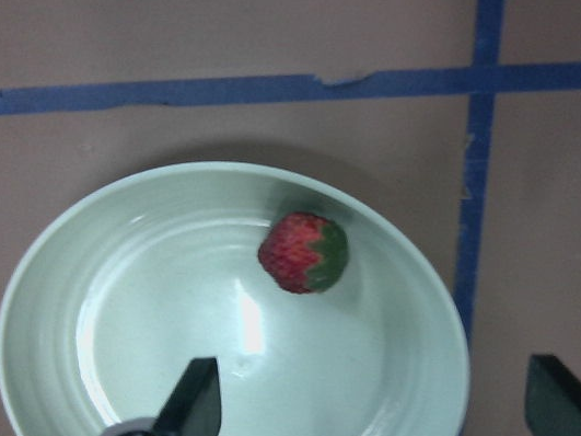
How far does the hand have to reach forward to get level with the plate near (344,379), in meters?
0.066 m
In gripper terms, how much left/right and up/down until the tool tip points at the plate near (344,379), in meters?
left 0.009 m and down 0.035 m
